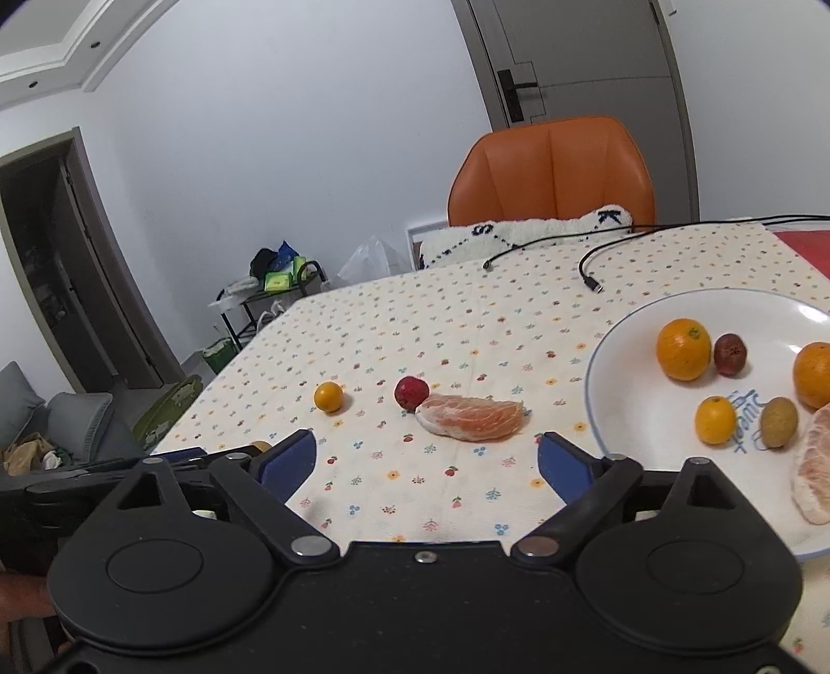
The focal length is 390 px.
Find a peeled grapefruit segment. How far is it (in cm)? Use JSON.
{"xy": [473, 420], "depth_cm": 22.8}
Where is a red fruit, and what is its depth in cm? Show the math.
Position in the image: (410, 392)
Edges: (398, 404), (422, 380)
Size in pixels = sqrt((422 - 398)**2 + (404 - 380)**2) = 34 px
Actual size ~ 2.4 cm
Distance from the camera = focal length * actual size / size in pixels = 390 * 2.4 / 34 = 27.5 cm
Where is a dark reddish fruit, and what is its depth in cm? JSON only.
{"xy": [730, 349], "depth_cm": 18.8}
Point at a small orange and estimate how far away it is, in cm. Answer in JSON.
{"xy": [684, 345], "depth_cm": 19.5}
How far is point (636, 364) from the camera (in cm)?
21.6
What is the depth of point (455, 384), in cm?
29.4
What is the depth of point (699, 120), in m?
1.086
